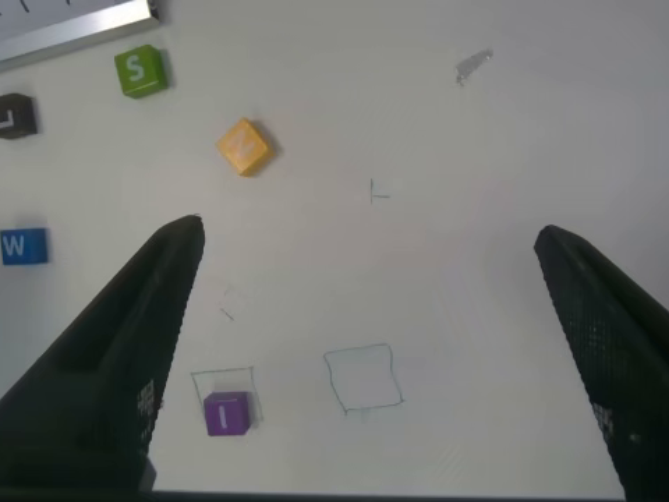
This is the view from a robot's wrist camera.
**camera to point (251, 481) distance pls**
359 millimetres

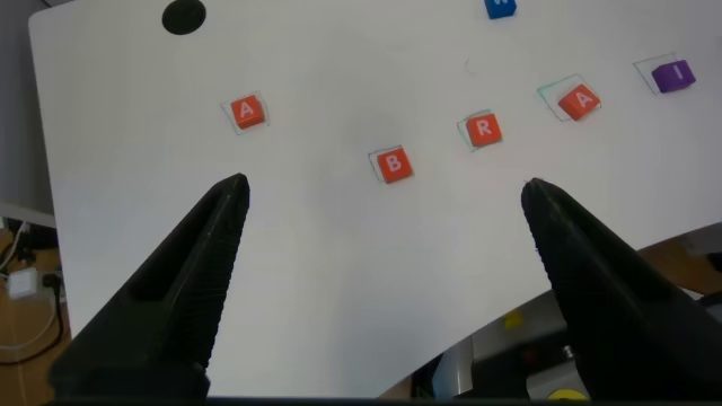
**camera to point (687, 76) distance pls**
410 millimetres

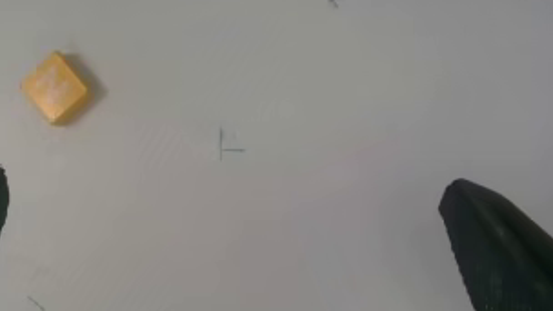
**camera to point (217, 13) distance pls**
331 millimetres

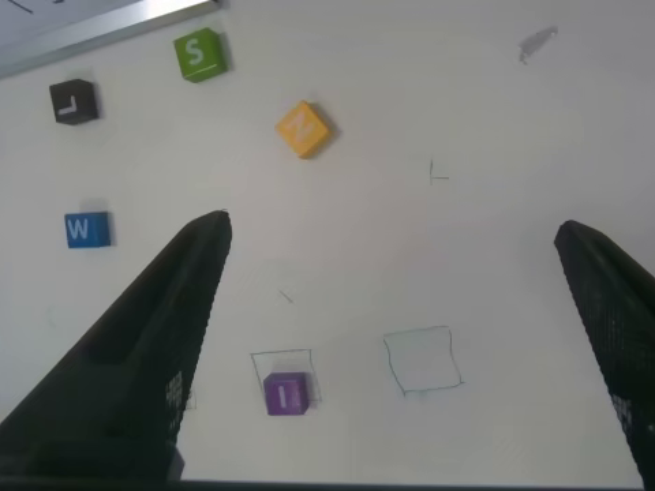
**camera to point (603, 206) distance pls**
281 millimetres

